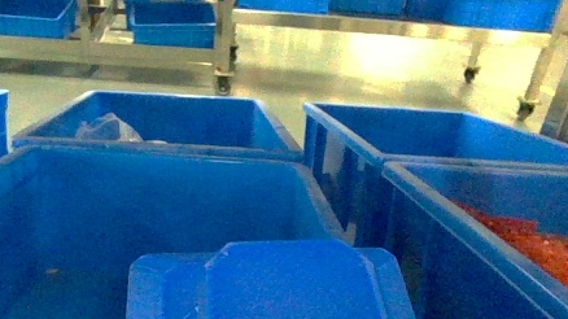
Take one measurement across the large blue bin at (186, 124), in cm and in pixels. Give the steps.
Actual size ≈ 34.1 cm
Edges: (49, 118), (285, 130)
Size in pixels = √((285 - 49)² + (130 - 118)²) = 236 px
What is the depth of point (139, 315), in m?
0.07
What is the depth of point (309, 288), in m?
0.07
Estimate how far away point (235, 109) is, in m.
1.02
